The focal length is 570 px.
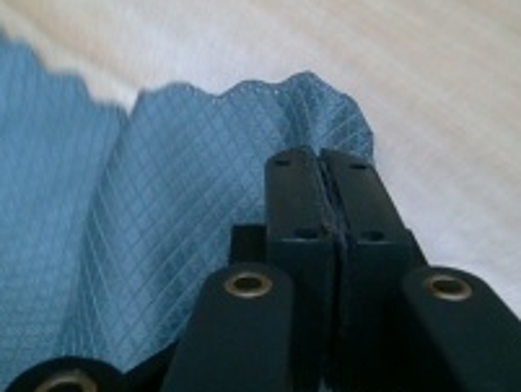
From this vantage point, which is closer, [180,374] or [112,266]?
[180,374]

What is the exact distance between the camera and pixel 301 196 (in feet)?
0.28

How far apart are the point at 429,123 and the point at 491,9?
0.04m

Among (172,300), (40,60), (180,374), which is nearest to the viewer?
(180,374)

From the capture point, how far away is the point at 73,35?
0.15 metres

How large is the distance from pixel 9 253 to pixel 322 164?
2.30 inches

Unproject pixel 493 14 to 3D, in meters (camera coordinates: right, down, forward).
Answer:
(0.066, -0.052, 0.157)

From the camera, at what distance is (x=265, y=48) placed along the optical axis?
0.15 metres

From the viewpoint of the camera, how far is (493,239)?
130mm

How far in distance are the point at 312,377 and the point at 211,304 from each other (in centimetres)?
2.4

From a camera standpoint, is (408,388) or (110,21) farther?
(110,21)

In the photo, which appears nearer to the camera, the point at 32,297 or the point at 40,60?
the point at 32,297

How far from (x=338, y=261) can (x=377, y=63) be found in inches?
3.27

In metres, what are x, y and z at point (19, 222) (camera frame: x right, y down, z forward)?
(-0.045, 0.005, 0.105)

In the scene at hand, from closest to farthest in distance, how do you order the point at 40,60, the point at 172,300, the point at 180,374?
the point at 180,374
the point at 172,300
the point at 40,60

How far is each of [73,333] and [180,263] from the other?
0.02m

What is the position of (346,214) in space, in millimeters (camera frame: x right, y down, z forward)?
(13, 3, 83)

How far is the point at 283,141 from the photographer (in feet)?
0.35

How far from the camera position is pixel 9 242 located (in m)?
0.10

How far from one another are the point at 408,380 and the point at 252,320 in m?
0.02

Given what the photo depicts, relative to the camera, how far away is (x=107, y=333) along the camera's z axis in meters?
0.09

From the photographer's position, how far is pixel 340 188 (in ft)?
0.29

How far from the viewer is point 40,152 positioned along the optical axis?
0.11 meters
